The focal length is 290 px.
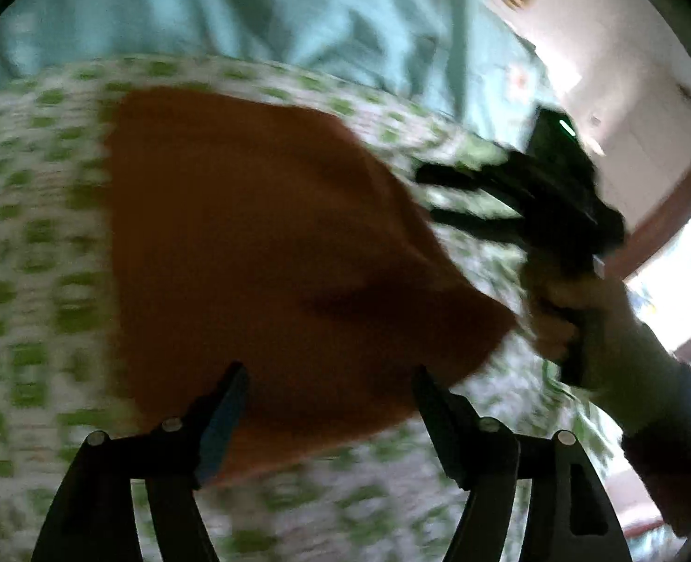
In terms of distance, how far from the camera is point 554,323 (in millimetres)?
155

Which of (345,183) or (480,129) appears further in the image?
(480,129)

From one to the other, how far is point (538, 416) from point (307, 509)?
11.15 inches

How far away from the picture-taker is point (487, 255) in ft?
1.148

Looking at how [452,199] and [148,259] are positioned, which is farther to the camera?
[452,199]

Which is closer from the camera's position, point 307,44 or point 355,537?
point 355,537

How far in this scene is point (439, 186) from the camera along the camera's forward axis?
17.0 cm

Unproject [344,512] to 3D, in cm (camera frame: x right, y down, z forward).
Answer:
(0.2, 14.6, 13.9)

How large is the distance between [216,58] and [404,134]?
0.799 feet

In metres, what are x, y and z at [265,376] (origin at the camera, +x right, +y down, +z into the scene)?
(-0.045, 0.054, 0.152)

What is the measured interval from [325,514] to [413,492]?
2.63 inches

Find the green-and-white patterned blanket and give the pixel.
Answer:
(24, 267)

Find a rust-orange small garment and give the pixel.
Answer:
(267, 267)

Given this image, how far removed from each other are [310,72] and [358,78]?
0.066m

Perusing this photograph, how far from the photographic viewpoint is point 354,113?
0.290 meters

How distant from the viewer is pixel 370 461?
165mm

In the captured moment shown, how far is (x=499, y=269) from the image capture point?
1.147 feet

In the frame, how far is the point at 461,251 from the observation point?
1.049 ft

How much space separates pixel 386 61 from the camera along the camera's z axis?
10.71 inches
